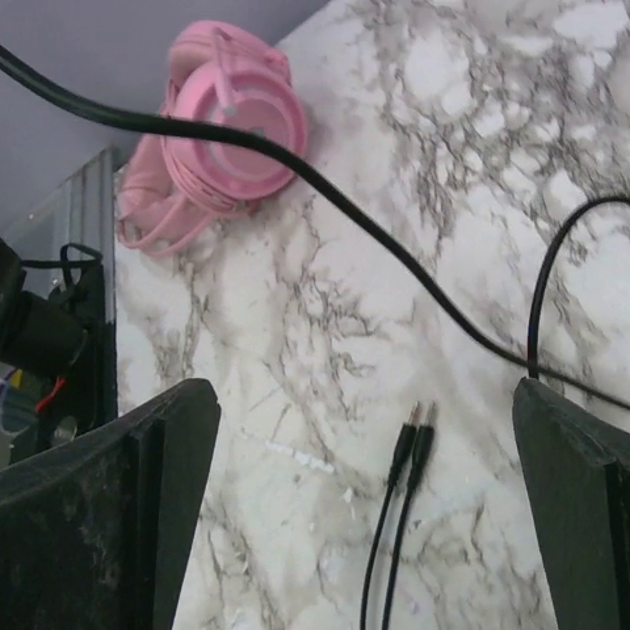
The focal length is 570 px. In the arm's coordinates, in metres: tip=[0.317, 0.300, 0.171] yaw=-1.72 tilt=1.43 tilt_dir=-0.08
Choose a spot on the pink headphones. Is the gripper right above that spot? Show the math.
Pink headphones: at (196, 183)
Where the gripper would land: (526, 510)
Gap right in the image ≈ -0.202 m
Gap up in the image ≈ 0.249 m
Image right, in the arm's axes = (cos(yaw), sin(yaw)) = (cos(-1.72), sin(-1.72)) = (-0.149, -0.989)
Image up, in the arm's axes = (-sin(yaw), cos(yaw)) = (0.989, -0.149)
Move = gap right · image right + gap up · image up = -0.202 · (-0.149, -0.989) + 0.249 · (0.989, -0.149) = (0.276, 0.163) m
Goal = tip + move = (0.317, 0.300) + (0.276, 0.163) = (0.593, 0.463) m
Length of the move = √(0.276² + 0.163²) = 0.321 m
Lined up (within 0.02 m)? 0.321 ≥ 0.02, so no
